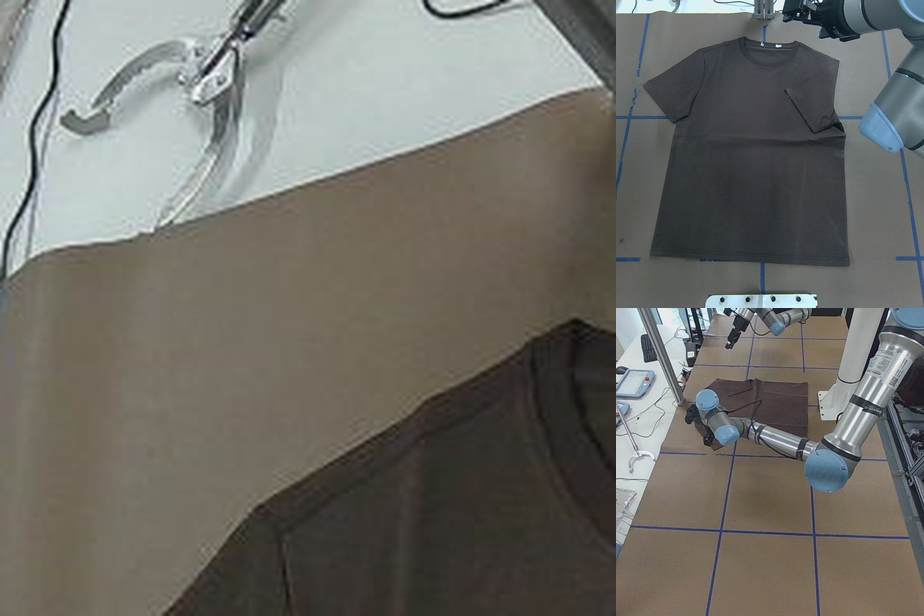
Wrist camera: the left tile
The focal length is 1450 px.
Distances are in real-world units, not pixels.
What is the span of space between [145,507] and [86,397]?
7.6 cm

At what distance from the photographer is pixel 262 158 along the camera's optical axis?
0.86 meters

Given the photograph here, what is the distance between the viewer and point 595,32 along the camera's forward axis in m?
0.51

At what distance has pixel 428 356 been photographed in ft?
1.93

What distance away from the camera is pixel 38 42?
1045mm

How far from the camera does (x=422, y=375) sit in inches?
23.14

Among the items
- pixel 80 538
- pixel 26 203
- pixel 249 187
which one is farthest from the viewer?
pixel 26 203

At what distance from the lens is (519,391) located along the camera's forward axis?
1.821 feet

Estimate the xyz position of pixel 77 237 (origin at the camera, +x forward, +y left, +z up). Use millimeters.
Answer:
(932, 143, 45)

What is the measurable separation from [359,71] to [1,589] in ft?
1.14

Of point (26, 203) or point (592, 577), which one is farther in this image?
point (26, 203)

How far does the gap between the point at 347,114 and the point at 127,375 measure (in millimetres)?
225

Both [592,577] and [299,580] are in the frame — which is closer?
[592,577]

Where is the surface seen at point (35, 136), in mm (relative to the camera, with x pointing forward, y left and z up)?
(1000, 181, 116)

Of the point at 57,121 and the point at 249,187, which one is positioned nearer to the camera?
the point at 249,187

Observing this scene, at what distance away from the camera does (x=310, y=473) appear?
60.3 centimetres

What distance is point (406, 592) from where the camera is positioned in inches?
21.70

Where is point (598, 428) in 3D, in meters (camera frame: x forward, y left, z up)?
(0.527, -0.106, -0.045)

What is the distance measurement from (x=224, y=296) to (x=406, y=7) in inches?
10.00

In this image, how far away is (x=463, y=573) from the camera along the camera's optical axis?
0.54 metres

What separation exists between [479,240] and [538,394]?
0.08 m

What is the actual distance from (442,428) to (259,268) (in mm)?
138

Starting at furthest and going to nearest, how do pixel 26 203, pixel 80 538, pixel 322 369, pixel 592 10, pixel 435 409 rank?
pixel 26 203, pixel 80 538, pixel 322 369, pixel 435 409, pixel 592 10
